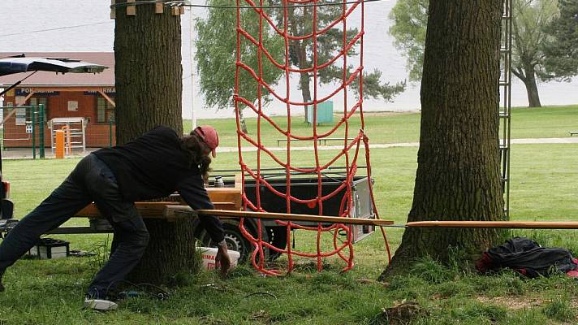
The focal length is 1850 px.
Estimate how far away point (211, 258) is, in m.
15.020
